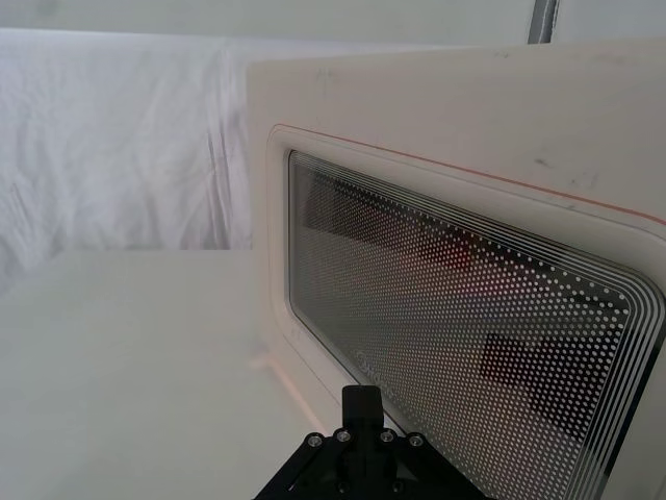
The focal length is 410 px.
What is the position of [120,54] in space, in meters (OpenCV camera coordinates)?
(-0.311, -0.284, 0.589)

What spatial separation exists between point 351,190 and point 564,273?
0.358 ft

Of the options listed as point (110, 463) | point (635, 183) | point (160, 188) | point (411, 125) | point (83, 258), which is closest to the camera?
point (635, 183)

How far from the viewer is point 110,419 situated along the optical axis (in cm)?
32.3

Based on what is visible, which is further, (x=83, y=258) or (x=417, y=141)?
(x=83, y=258)

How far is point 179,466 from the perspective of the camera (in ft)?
0.938

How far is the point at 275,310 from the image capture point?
338 millimetres

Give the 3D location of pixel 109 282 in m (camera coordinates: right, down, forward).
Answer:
(-0.289, 0.041, 0.525)

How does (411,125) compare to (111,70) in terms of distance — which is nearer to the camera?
(411,125)

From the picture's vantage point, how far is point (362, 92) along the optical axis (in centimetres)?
19.4

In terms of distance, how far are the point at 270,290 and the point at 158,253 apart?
1.134 feet

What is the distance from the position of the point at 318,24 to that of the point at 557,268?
0.804 m

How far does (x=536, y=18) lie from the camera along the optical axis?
0.823 m

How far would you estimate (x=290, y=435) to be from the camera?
310 millimetres

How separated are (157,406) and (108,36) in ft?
1.746

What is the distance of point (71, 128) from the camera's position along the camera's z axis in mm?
619

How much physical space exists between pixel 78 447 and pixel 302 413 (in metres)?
0.165

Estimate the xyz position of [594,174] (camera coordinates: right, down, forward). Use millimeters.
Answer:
(67, -20, 106)

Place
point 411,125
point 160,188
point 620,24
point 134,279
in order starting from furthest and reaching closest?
point 620,24 > point 160,188 > point 134,279 > point 411,125

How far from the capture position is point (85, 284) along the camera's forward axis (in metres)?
0.518

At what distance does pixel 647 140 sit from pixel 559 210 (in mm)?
27

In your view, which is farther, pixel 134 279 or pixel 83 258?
pixel 83 258

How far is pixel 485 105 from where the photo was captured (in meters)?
0.132
